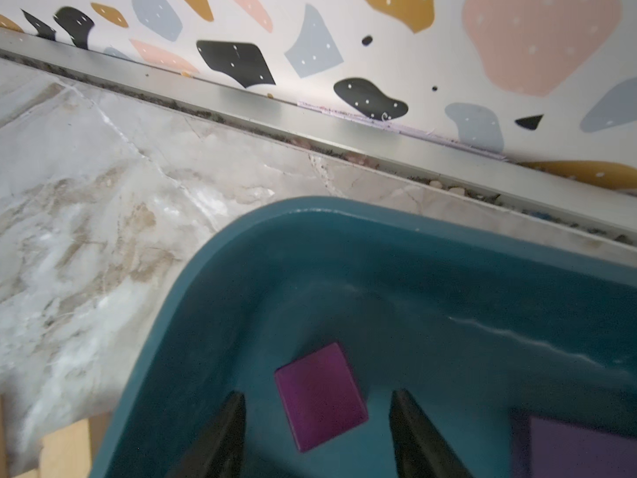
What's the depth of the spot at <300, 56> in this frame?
7.3 inches
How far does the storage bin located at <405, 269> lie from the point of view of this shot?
4.8 inches
